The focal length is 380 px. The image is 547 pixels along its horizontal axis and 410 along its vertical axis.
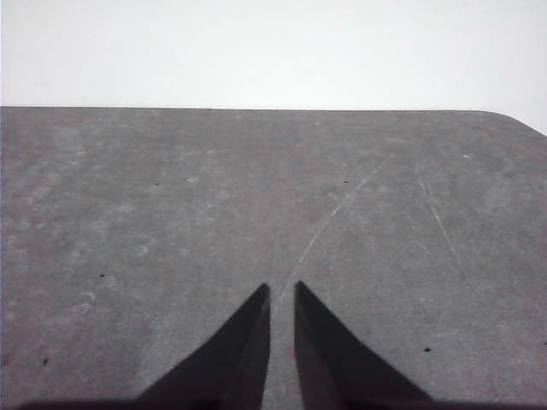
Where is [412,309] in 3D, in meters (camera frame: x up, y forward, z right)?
(-0.080, 0.293, 0.100)

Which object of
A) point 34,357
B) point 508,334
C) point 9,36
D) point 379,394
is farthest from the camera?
point 9,36

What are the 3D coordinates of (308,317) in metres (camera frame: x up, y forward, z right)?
(-0.028, 0.096, 0.007)

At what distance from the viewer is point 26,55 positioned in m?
0.631

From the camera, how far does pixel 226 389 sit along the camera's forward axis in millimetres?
69

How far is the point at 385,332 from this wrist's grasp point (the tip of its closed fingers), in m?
0.178

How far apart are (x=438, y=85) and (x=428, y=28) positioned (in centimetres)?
9.9

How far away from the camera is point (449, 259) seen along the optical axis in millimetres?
347

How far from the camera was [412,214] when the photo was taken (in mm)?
407

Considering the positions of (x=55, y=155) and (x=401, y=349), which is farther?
(x=55, y=155)

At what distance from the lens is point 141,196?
0.422 meters

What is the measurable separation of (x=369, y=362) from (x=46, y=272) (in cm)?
31.6

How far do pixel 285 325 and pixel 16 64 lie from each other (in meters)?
0.653

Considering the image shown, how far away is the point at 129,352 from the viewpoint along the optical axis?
9.95 inches

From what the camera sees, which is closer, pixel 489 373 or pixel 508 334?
pixel 489 373

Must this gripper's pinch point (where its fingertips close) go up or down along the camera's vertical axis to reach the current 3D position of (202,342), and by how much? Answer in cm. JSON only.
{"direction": "down", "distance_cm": 6.4}

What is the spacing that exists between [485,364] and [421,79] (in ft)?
1.755

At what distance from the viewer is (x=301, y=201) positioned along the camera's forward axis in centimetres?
42.5

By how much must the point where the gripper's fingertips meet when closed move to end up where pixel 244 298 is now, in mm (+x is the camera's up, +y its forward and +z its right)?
(-43, 174, -29)

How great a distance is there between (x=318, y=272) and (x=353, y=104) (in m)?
0.443

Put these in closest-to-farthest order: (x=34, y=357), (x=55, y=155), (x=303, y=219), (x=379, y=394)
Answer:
(x=379, y=394) < (x=34, y=357) < (x=303, y=219) < (x=55, y=155)

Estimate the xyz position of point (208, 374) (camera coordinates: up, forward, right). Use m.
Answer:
(-0.033, 0.074, -0.014)

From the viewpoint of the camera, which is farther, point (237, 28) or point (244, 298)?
point (237, 28)

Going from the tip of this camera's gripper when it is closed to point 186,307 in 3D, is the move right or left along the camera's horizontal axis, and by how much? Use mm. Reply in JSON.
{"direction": "left", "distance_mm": 71}

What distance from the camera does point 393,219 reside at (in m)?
0.400

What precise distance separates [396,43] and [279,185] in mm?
358

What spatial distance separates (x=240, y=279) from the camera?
0.315 m
